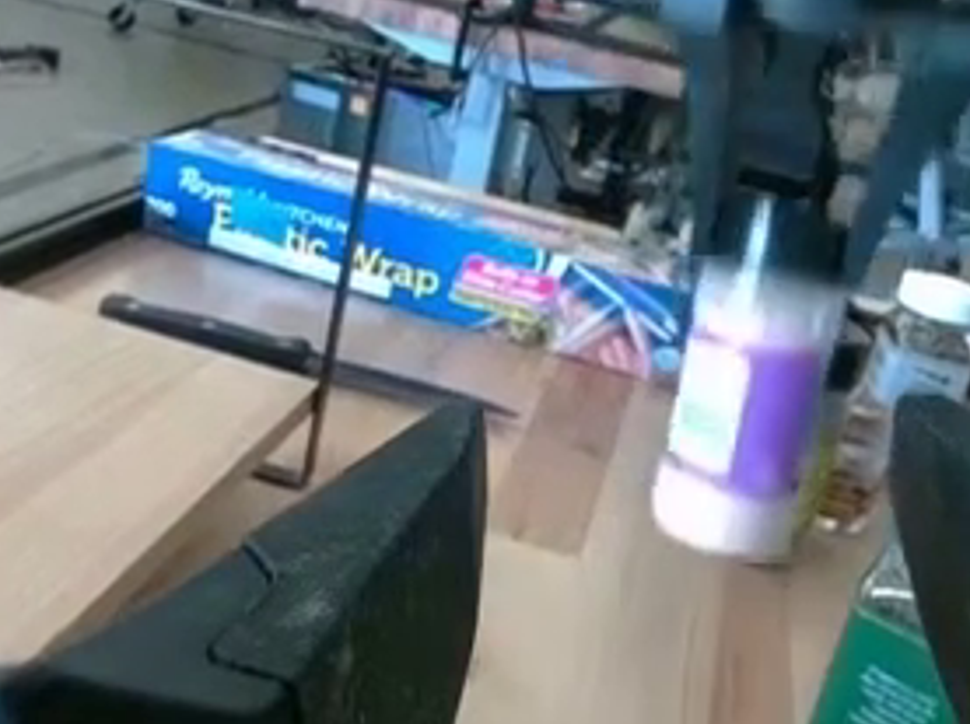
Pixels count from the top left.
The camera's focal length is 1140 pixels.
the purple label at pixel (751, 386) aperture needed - 0.045 m
